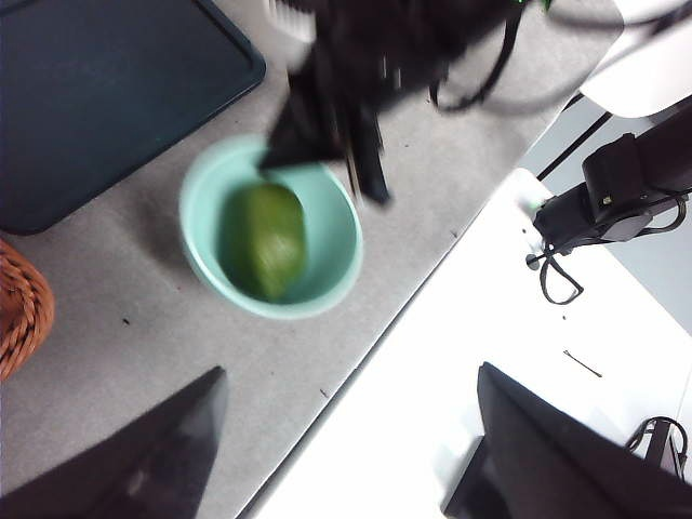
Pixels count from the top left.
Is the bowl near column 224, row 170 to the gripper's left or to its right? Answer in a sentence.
Relative to my fingers, the bowl near column 224, row 170 is on my left.
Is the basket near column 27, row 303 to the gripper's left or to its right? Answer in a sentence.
Relative to my fingers, the basket near column 27, row 303 is on my left.
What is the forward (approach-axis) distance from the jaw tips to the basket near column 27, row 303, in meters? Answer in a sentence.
The approach-axis offset between the TCP and the basket near column 27, row 303 is 0.145 meters.
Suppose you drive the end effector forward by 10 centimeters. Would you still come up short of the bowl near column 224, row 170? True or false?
true
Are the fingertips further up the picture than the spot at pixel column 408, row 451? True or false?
True.
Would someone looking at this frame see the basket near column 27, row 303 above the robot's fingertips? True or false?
True.
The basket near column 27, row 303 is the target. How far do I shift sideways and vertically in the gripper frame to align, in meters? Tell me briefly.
Move the gripper 0.183 meters left and 0.048 meters down.
